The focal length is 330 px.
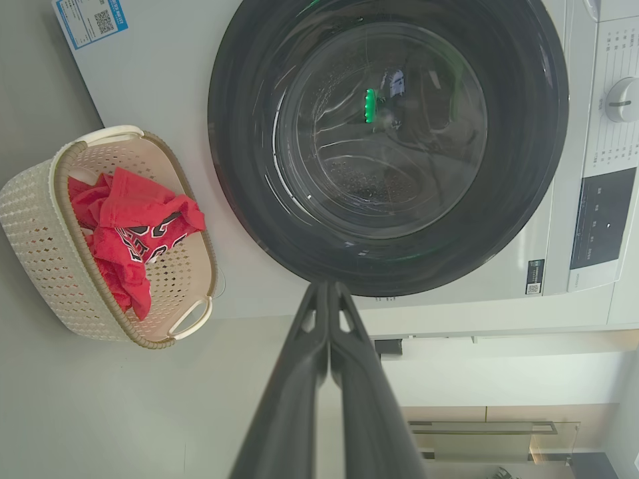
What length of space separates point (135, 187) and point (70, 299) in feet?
0.498

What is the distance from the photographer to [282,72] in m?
0.441

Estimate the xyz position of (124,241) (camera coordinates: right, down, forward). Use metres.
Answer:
(-0.250, 0.002, 0.416)

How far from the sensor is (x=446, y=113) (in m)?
0.452

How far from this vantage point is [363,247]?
1.700 ft

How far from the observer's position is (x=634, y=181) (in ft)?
1.480

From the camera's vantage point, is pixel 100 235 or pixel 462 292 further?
pixel 462 292

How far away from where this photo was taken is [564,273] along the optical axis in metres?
0.512

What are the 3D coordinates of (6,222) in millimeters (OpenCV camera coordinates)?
(-332, -18, 335)

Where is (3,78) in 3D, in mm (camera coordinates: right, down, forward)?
(-400, -205, 400)

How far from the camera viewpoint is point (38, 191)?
0.308m

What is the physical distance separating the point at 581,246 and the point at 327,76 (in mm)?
466

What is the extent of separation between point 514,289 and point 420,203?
8.68 inches

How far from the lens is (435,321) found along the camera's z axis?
46.93 inches

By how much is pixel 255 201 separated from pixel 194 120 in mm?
147

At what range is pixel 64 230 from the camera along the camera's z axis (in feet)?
1.031

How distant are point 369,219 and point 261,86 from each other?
9.88 inches

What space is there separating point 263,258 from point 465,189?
343 mm

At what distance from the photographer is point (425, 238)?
0.499 metres
